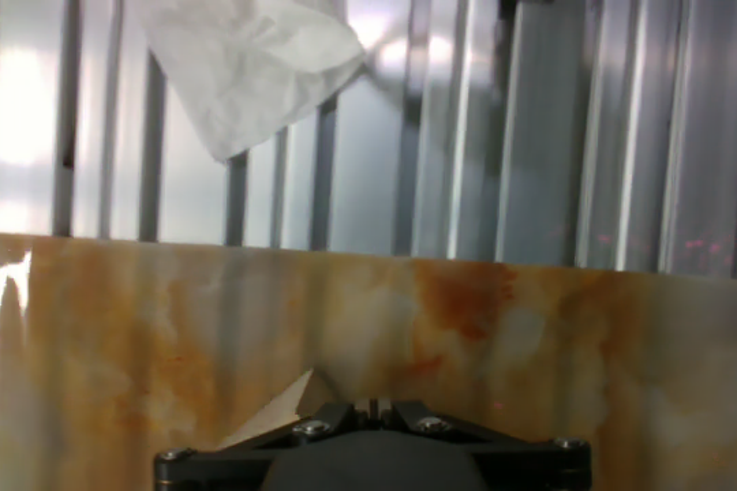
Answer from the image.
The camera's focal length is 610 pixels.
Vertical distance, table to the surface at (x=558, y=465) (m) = 0.18
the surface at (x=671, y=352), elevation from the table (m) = 0.00
